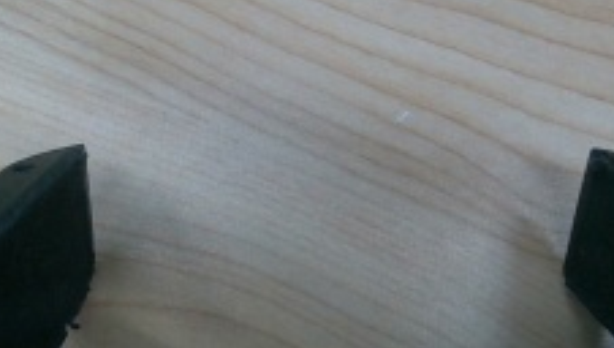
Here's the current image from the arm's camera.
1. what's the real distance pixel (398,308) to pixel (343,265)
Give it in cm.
1.1 centimeters.
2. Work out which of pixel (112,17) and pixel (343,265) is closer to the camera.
Pixel (343,265).
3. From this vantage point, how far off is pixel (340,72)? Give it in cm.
12.0 centimeters.
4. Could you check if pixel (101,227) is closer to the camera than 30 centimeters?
Yes.
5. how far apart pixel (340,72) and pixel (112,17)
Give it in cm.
5.1 centimeters.
